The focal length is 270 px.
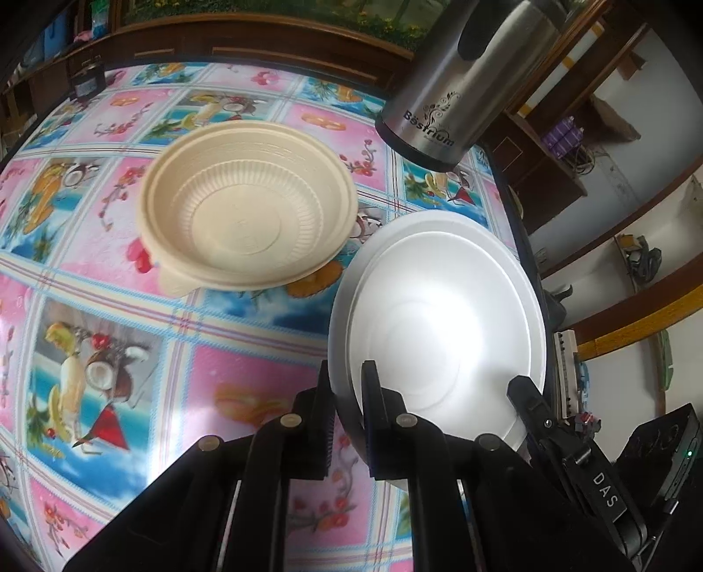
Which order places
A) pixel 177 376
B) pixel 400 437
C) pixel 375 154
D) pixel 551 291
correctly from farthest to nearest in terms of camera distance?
pixel 551 291
pixel 375 154
pixel 177 376
pixel 400 437

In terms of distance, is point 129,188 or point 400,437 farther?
point 129,188

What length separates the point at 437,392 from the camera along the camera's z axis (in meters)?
0.158

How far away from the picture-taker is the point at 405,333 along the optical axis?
15.7 cm

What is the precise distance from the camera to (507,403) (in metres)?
0.143

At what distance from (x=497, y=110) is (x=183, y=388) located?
0.385 metres

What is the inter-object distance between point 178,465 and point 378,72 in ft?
3.791

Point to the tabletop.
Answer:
(110,282)

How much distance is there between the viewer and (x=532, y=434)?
0.117 metres

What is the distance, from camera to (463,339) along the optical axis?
0.563 ft

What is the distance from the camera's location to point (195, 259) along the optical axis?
0.522 ft

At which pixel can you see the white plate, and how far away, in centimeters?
[443,326], 16.9 centimeters

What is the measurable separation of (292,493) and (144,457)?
0.095 metres

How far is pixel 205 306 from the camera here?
156 millimetres

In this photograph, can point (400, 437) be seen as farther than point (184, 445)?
No

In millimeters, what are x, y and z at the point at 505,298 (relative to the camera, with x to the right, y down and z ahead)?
(108, 0, 164)

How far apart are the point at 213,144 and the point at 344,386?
19.1 centimetres

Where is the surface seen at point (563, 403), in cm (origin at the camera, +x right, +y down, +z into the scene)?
(85.8, 42.0, 76.7)

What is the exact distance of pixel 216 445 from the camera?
6.5 cm
